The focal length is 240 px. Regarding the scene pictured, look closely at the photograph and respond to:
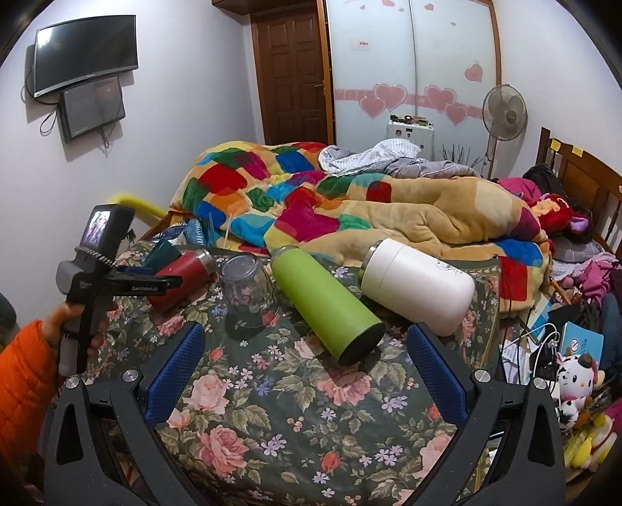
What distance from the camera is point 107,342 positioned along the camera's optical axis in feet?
1.113

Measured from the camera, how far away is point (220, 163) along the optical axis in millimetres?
814

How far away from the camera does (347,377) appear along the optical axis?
246mm

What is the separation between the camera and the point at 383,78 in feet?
4.889

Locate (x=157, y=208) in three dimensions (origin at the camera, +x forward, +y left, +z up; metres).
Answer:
(1.351, 0.958, 0.322)

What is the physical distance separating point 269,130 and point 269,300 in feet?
9.327

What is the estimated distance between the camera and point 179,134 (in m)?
1.472

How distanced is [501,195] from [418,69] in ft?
5.417

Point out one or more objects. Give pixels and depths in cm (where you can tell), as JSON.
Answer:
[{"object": "floral green cloth", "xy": [272, 397], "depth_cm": 23.6}, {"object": "black flat television", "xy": [84, 53]}, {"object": "standing fan", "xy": [504, 113]}, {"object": "multicoloured patchwork fleece blanket", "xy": [311, 202], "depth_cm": 69.1}]

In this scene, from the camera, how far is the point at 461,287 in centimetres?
22.1

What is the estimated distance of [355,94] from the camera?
1.655 metres

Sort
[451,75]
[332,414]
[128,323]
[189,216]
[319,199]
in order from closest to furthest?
[332,414] < [128,323] < [319,199] < [189,216] < [451,75]

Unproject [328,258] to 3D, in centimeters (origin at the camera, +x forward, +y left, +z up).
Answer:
(53.5, -5.5, -0.2)

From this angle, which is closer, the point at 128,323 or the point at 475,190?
the point at 128,323

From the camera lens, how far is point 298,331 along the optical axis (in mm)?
301

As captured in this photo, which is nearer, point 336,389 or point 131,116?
point 336,389

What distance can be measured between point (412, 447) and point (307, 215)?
1.911ft

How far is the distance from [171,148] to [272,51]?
1.731 metres
